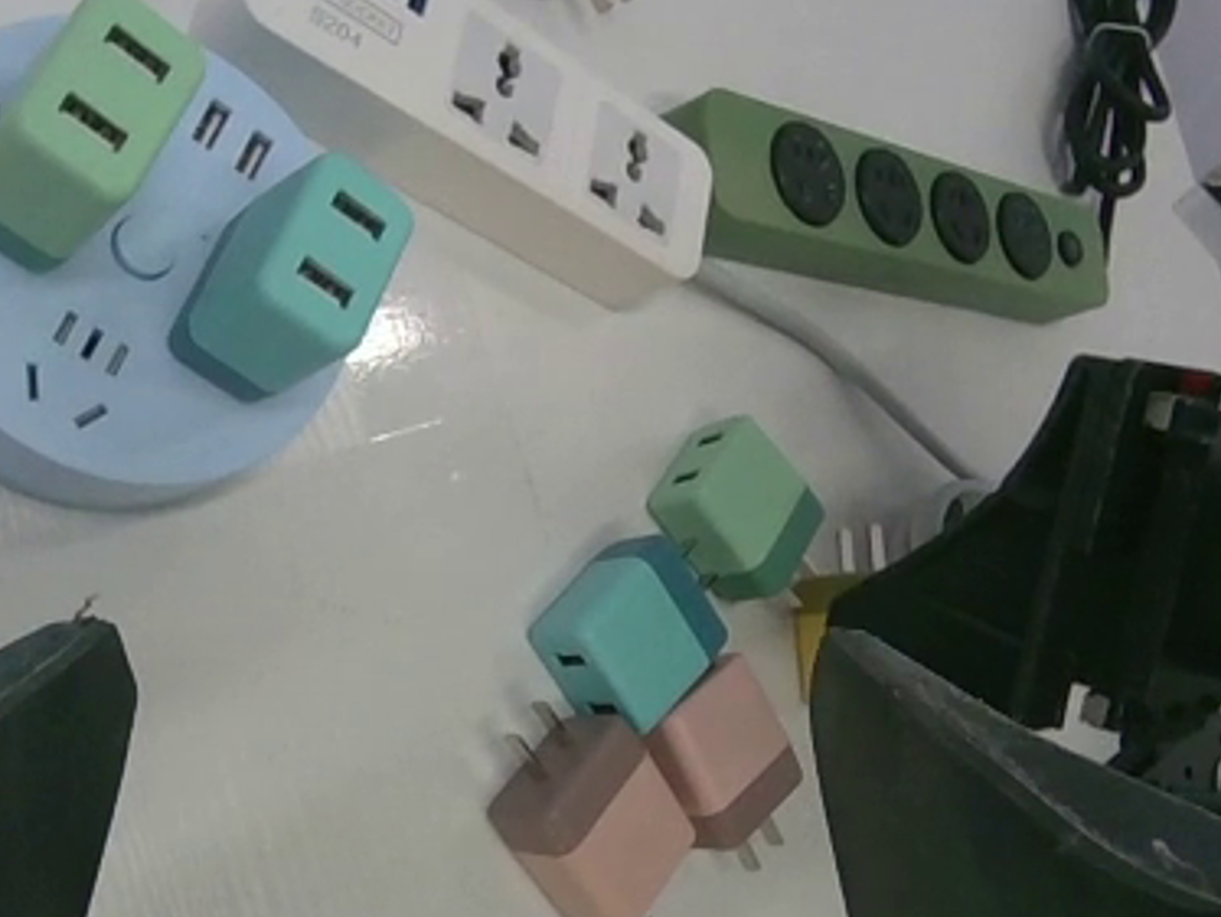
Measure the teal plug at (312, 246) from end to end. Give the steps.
True span ~ 5.7 cm
Edge pixels: (235, 395), (356, 164)
Span in the image = sqrt((356 - 235)**2 + (395 - 164)**2) = 261 px
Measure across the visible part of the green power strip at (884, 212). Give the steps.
True span ~ 5.0 cm
Edge pixels: (870, 286), (898, 148)
Span in the image = sqrt((898 - 870)**2 + (286 - 148)**2) = 141 px
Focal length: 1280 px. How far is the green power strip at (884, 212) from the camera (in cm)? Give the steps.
Distance = focal length * true span / span in the image = 1280 * 5.0 / 141 = 45.4 cm
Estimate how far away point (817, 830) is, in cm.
42.4
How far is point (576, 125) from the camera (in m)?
0.364
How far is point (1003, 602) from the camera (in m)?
0.335
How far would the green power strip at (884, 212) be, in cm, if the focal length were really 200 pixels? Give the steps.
Distance = focal length * true span / span in the image = 200 * 5.0 / 141 = 7.1 cm
